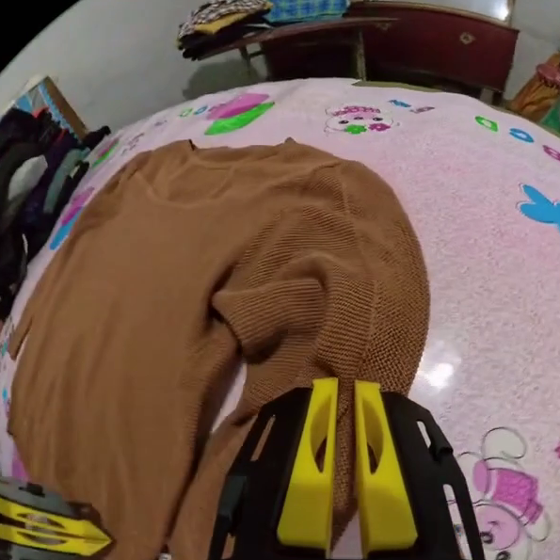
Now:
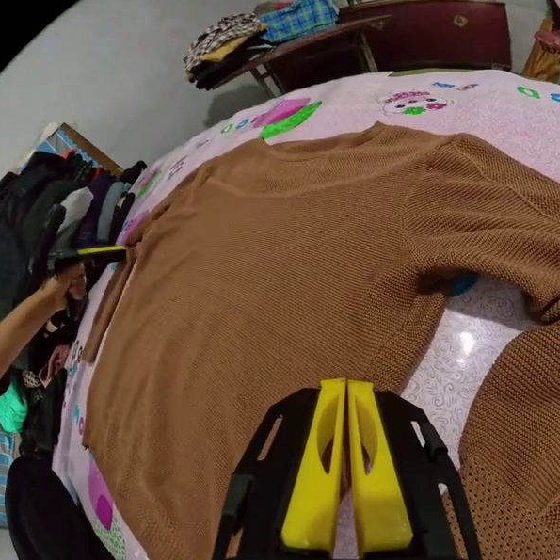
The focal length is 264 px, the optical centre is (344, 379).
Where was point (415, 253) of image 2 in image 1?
[265, 290]
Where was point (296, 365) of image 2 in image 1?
[162, 385]
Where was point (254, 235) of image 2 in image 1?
[152, 247]
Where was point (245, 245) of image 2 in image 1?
[143, 256]
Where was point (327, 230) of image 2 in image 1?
[208, 251]
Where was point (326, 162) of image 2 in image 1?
[231, 173]
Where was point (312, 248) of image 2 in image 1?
[193, 269]
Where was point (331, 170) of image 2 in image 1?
[232, 184]
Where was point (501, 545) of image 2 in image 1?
out of view
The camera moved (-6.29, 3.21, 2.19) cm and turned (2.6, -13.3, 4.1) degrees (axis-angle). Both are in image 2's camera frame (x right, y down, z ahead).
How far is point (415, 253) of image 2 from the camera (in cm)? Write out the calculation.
In image 1: (265, 290)
Lens distortion: too large to triangulate
Depth ≈ 15.8 cm
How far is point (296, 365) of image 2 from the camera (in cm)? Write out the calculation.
In image 1: (162, 385)
Lens distortion: too large to triangulate
Depth ≈ 18.5 cm
